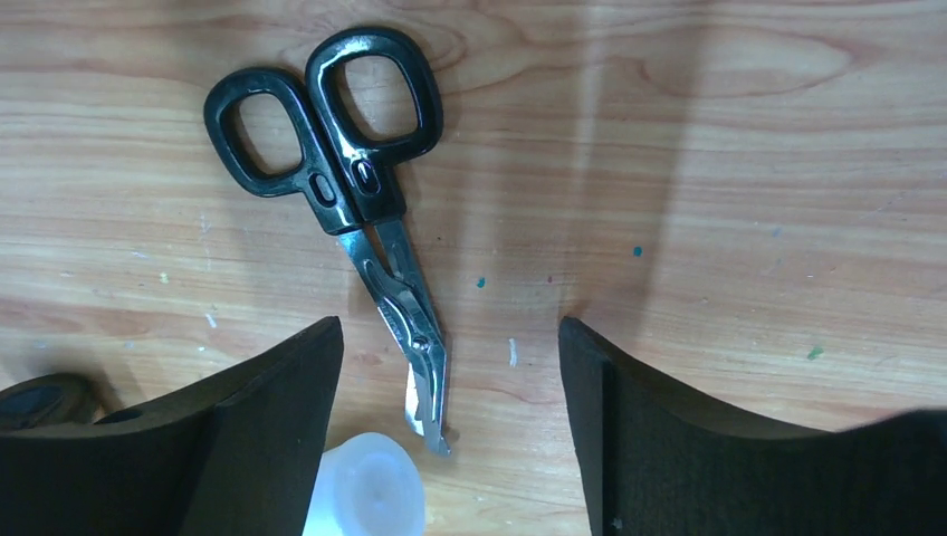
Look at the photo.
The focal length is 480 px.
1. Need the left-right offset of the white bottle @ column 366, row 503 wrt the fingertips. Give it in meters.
left 0.029
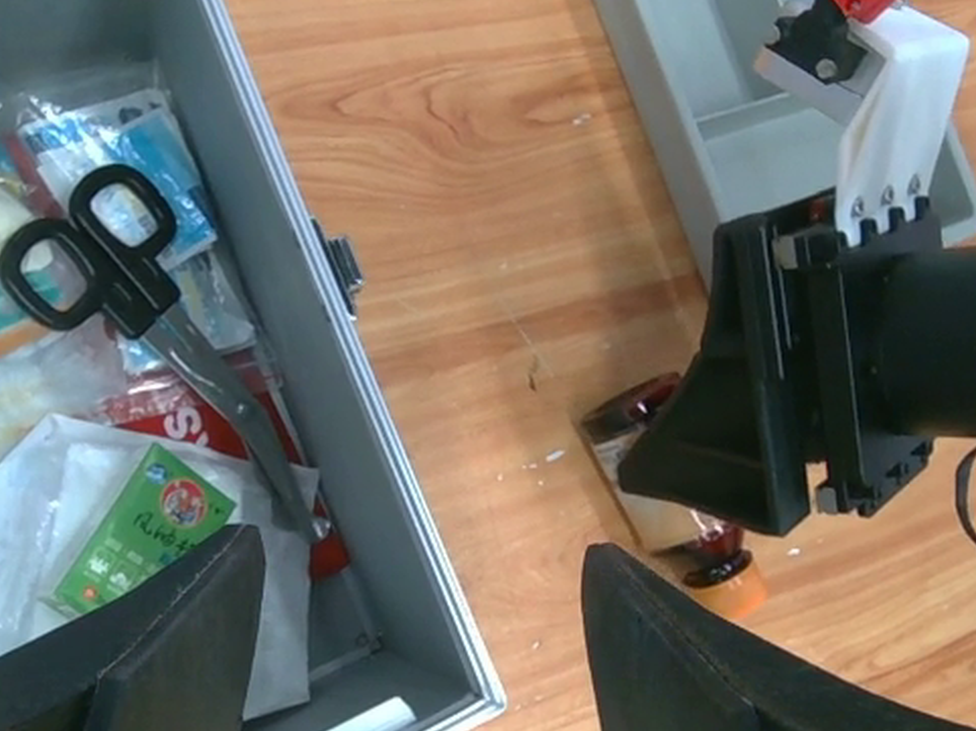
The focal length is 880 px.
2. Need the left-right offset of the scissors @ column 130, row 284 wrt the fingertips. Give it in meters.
left 0.097
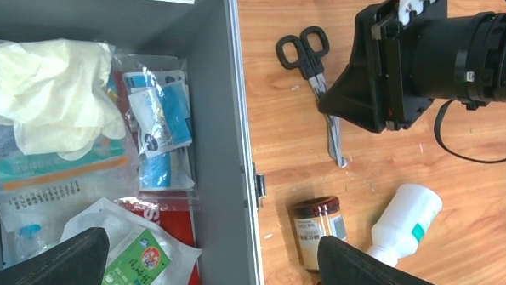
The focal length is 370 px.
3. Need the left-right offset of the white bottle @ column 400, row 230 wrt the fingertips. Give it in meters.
right 0.185
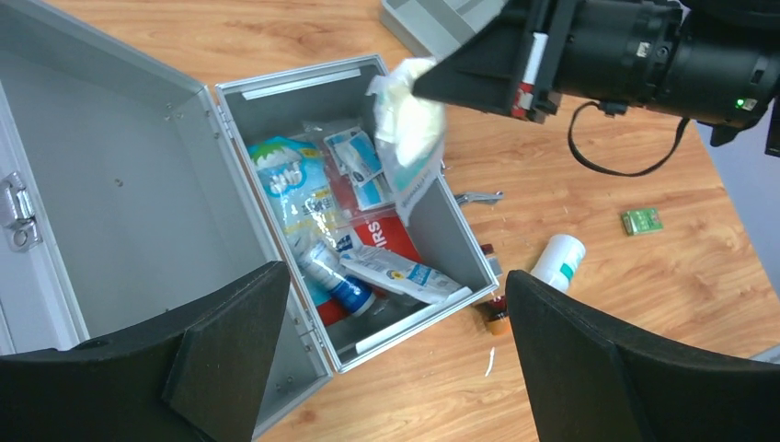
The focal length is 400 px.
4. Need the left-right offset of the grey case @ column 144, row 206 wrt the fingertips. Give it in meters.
left 0.162
